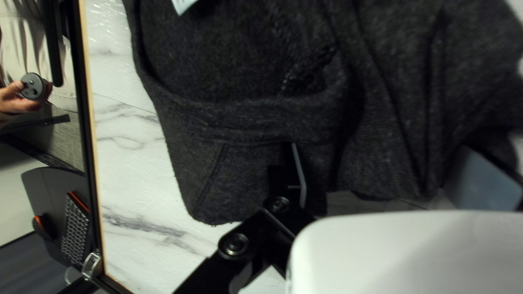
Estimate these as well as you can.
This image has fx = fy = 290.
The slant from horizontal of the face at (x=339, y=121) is 71°.
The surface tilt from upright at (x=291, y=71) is 76°.
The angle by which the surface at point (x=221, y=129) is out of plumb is 81°.
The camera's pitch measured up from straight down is 33°.
